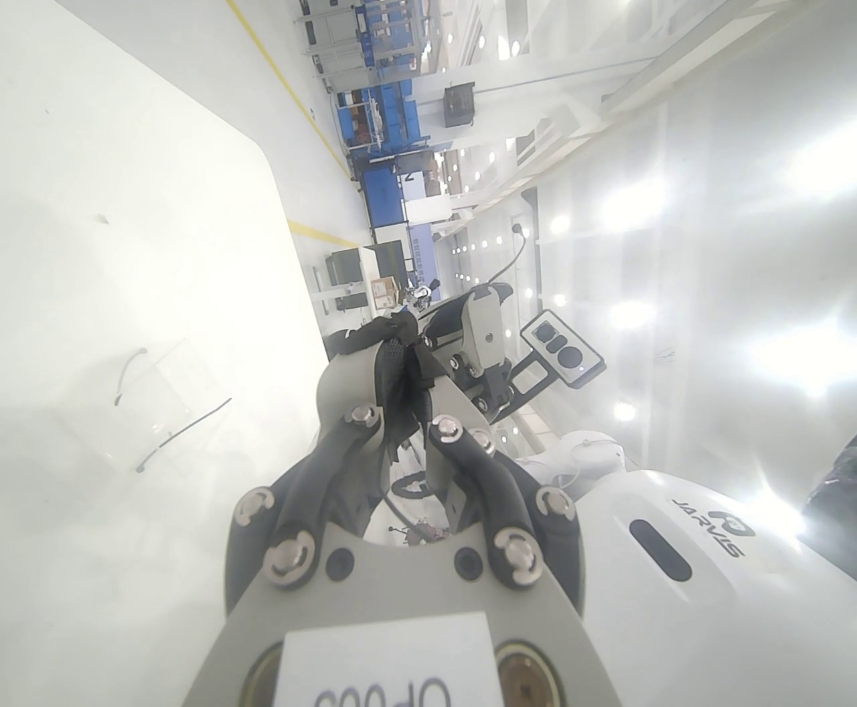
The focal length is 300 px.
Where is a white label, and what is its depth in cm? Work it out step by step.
Position in the image: (436, 661)
Edge pixels: (282, 659), (494, 659)
Apparent size = 494 − 282 = 212 px
Actual size ≈ 3.4 cm
Distance from the camera = focal length × actual size / apparent size = 300 × 3.4 / 212 = 4.8 cm
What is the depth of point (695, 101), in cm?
331.3
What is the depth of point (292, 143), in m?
2.726
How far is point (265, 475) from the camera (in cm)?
45.0
